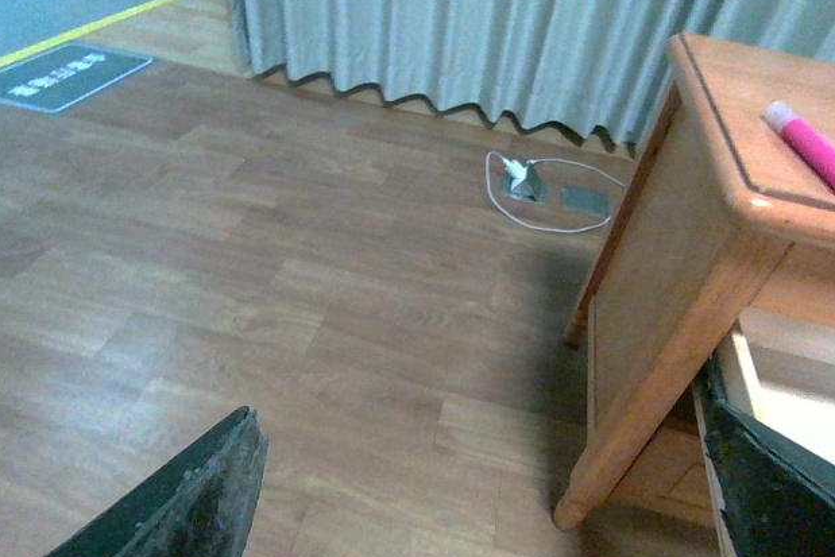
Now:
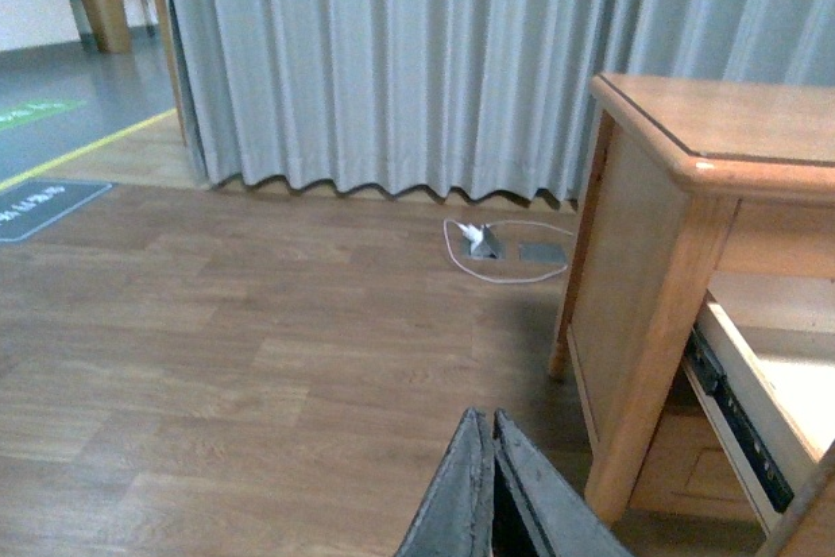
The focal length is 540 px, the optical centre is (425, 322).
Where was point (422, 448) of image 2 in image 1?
[424, 396]
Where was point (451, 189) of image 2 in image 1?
[502, 113]
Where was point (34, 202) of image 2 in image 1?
[73, 70]
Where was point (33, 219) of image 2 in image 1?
[71, 89]
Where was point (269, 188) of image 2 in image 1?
[312, 85]
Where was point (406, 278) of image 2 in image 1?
[439, 210]
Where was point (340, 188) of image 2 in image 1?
[386, 96]
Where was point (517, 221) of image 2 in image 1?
[565, 161]
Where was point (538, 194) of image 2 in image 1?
[595, 132]
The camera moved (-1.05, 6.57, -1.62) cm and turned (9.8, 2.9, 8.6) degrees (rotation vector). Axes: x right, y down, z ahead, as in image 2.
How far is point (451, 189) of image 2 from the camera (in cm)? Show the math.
In image 1: (502, 113)
Lens distortion: small
With the camera's turn undone = (502, 113) rotated by (-9.8, -2.9, -8.6) degrees = (448, 207)
Shift in y = 207 - 189 = 18 px
Pixels from centre = 207 - 322 = -115 px
Depth = (focal length * move down - pixels from centre * move ahead) / shift = (540 * 6.57 - (-115) * (-1.62)) / 18 = (3547.8 - 186.3) / 18 = 3361.5 / 18 = 186.8 cm
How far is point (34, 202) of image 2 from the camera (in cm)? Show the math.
In image 1: (73, 70)
Lens distortion: small
With the camera's turn undone = (73, 70) rotated by (-9.8, -2.9, -8.6) degrees = (27, 223)
Shift in y = 223 - 202 = 21 px
Pixels from centre = 223 - 322 = -99 px
Depth = (focal length * move down - pixels from centre * move ahead) / shift = (540 * 6.57 - (-99) * (-1.62)) / 21 = (3547.8 - 160.38) / 21 = 3387.42 / 21 = 161.3 cm
